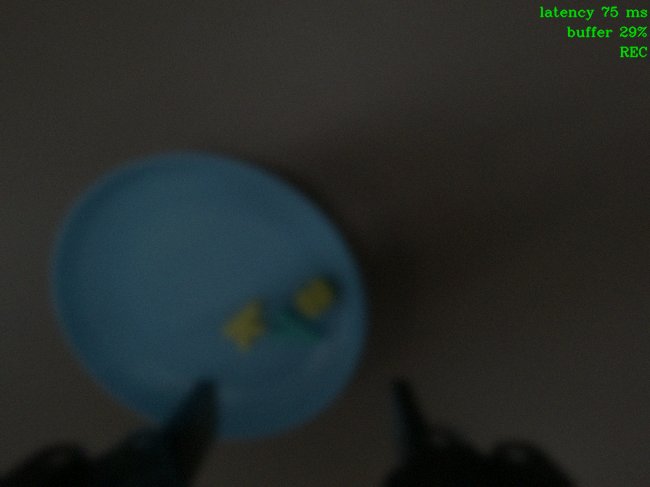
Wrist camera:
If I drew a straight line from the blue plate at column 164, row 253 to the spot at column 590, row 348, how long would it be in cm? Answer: 28.5
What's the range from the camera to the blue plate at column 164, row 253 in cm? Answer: 25.0
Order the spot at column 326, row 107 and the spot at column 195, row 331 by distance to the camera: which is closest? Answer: spot at column 326, row 107
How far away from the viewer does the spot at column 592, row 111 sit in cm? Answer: 21.1
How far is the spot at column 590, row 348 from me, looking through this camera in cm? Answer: 25.7
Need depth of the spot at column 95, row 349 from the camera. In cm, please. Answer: 26.2
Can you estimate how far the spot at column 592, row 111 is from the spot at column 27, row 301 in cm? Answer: 37.7
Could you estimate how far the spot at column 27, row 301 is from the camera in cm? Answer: 27.5
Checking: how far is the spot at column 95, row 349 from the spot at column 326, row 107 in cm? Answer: 21.8
